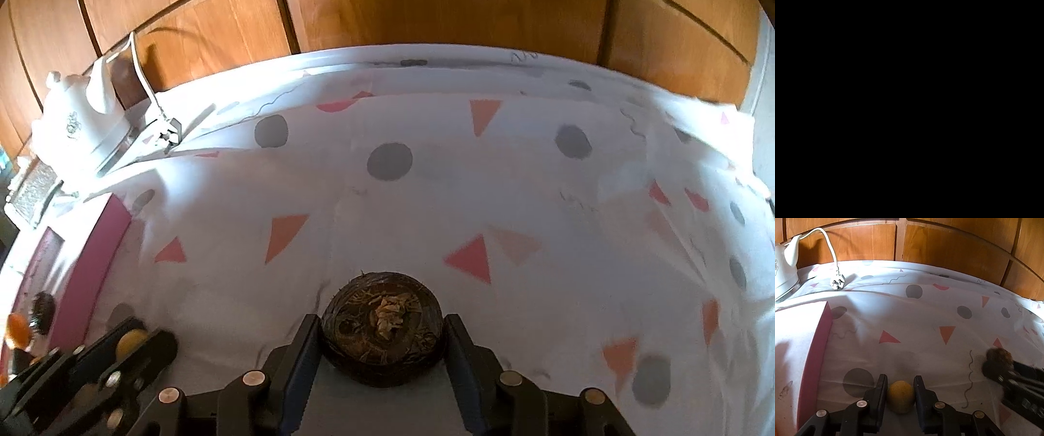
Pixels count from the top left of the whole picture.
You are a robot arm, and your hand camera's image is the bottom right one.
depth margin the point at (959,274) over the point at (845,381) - 0.26 m.
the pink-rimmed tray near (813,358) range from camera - 0.10 m.
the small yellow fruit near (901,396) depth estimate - 0.09 m.
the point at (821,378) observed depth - 0.10 m.
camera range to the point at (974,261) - 0.35 m.
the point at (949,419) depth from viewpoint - 0.06 m.
